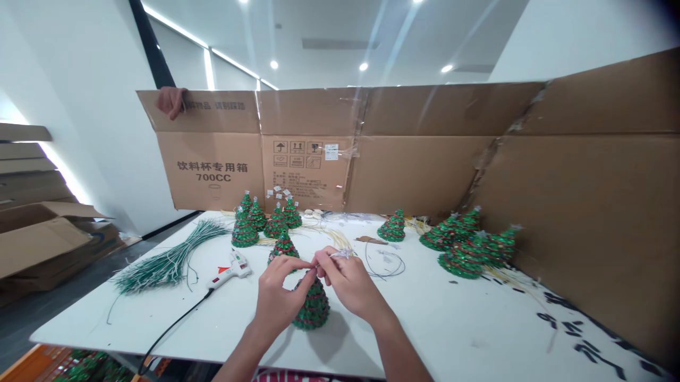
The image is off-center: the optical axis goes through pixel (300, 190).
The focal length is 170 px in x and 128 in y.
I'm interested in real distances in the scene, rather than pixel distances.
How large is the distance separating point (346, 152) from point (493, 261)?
0.690 meters

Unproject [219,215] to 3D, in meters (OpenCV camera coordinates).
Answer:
(-0.386, 0.162, 0.797)

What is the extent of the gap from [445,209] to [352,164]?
19.96 inches

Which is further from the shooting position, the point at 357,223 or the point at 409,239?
the point at 357,223

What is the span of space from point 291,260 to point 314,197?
48.6 cm

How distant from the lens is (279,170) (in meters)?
0.747

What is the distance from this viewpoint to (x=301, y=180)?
0.745 meters

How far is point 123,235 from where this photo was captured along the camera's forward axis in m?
1.611

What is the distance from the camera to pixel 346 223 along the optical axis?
2.591ft

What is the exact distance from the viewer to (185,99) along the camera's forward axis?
0.622 metres

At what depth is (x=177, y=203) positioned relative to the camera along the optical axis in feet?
2.852

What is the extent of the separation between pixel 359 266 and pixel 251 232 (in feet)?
1.443

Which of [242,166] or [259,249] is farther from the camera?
[242,166]

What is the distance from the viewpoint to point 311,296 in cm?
32.6

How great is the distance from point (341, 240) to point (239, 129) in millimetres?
724

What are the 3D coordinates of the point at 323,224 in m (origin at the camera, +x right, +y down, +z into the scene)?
(0.111, 0.209, 0.763)

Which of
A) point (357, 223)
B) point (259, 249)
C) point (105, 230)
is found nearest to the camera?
point (259, 249)

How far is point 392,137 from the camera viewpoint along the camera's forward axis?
612 millimetres

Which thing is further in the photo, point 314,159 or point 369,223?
point 369,223

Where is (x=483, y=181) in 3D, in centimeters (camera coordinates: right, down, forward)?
(71.3, -4.3, 64.3)

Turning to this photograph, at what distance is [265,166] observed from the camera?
0.752 meters

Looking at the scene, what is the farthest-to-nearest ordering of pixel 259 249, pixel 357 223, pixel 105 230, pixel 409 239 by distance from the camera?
pixel 105 230 > pixel 357 223 > pixel 409 239 > pixel 259 249

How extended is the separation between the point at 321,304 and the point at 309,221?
0.458 metres
